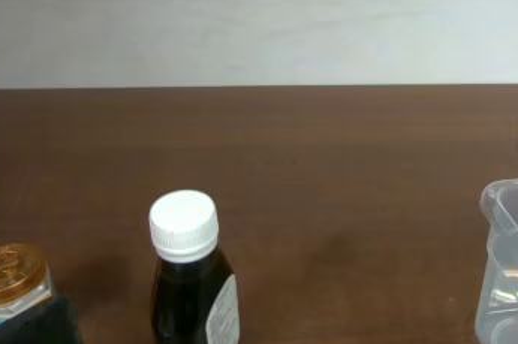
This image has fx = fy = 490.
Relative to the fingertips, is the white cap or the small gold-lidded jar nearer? the white cap
